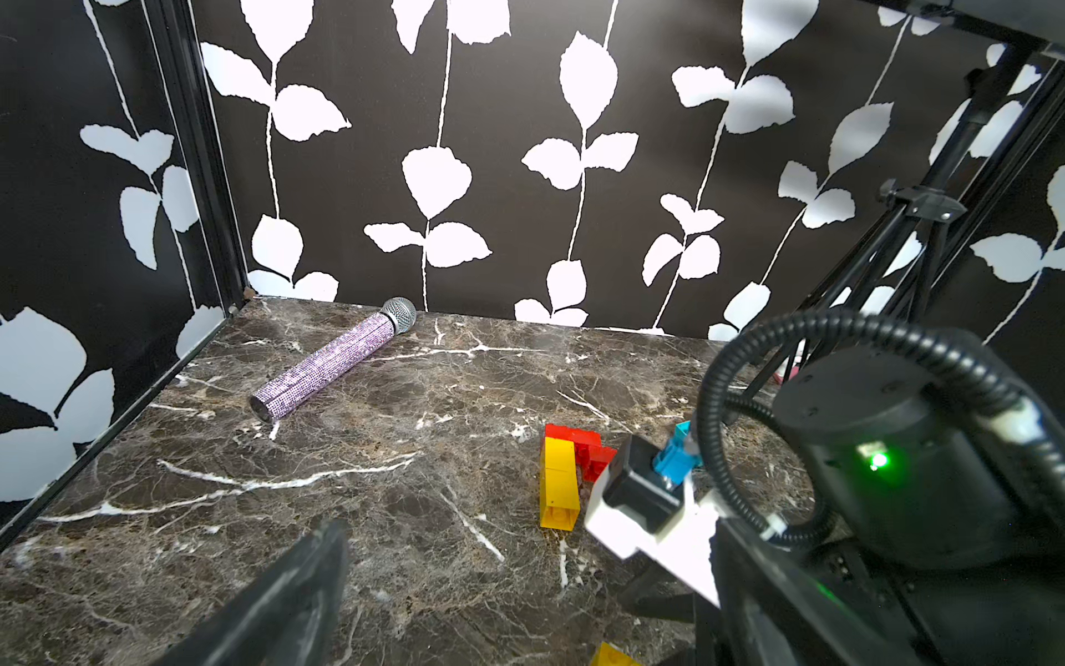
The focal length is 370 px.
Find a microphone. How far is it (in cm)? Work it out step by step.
Location: (334, 359)
Edge pixels: (255, 414), (413, 305)
Span in the image = √((413 − 255)² + (414 − 305)²) = 192 px
Physical span ≈ 22.6 cm
Distance from the camera = focal length × physical span ÷ span in the image = 370 × 22.6 ÷ 192 = 43.6 cm
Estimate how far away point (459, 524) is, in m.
0.341
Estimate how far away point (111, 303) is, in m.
0.398
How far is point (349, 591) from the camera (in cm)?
28.4
